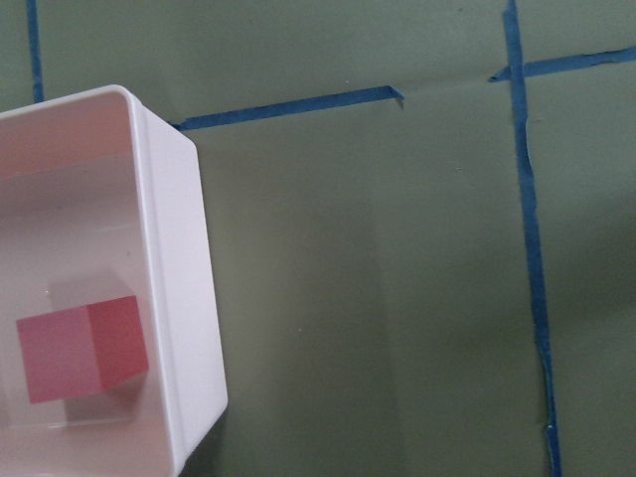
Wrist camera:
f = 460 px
- point <365, 384> depth from viewpoint: 350 mm
- point <547, 150> depth from viewpoint: 328 mm
- point <600, 398> depth from viewpoint: 318 mm
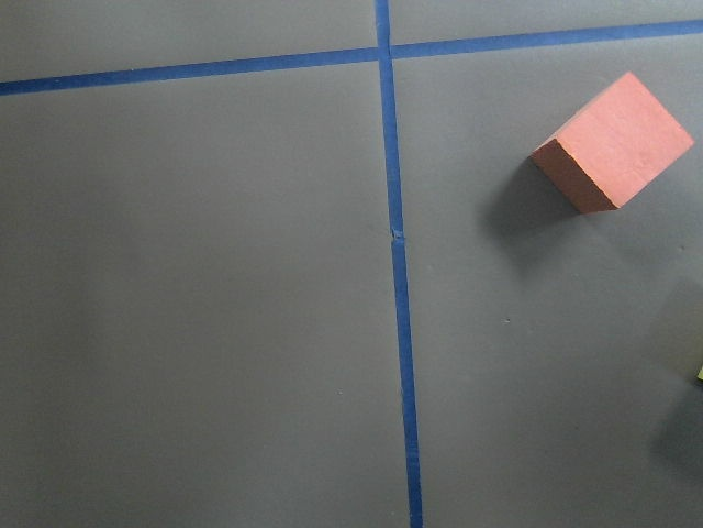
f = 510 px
- point <333, 160> depth from viewpoint: 377 mm
- point <266, 156> depth from viewpoint: 378 mm
- point <567, 195> depth from viewpoint: 366 mm
